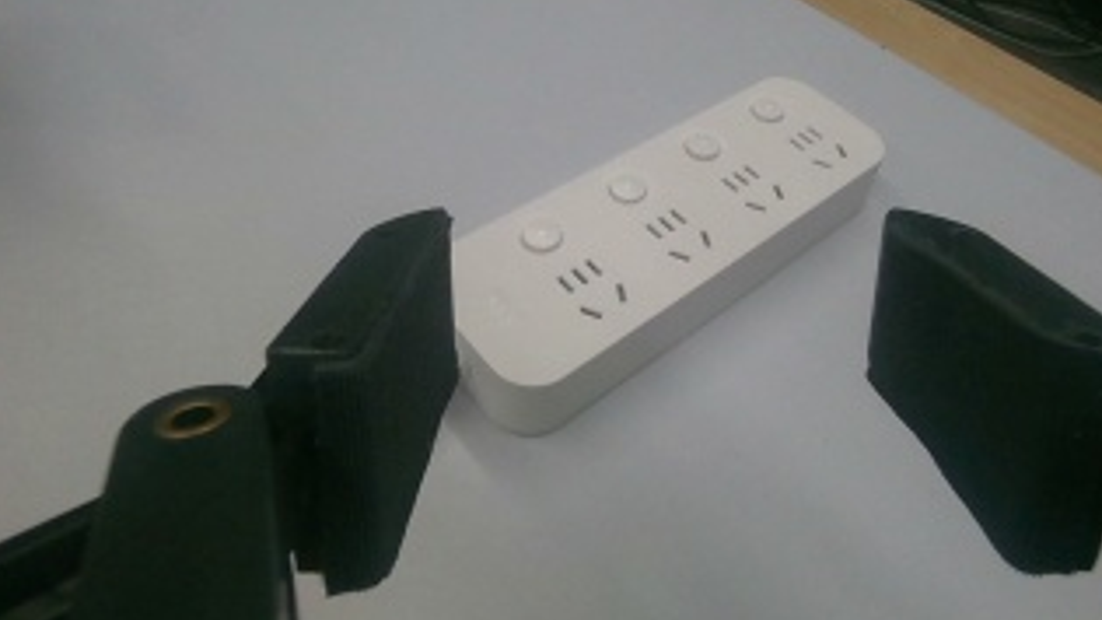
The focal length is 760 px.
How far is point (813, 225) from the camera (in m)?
0.314
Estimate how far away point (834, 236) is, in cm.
33.7
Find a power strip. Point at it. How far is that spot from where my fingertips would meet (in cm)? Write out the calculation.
Where the fingertips would meet: pixel (639, 257), depth: about 11.2 cm
Power strip: pixel (673, 243), depth: about 28.2 cm
Forward = object depth - fingertip depth = 28.2 - 11.2 = 17.0 cm
Right of the fingertips: about 2.6 cm
Down from the fingertips: about 0.5 cm
Total distance = sqrt(forward^2 + right^2 + down^2) = sqrt(17.0^2 + 2.6^2 + 0.5^2) = 17.2 cm
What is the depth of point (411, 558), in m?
0.228
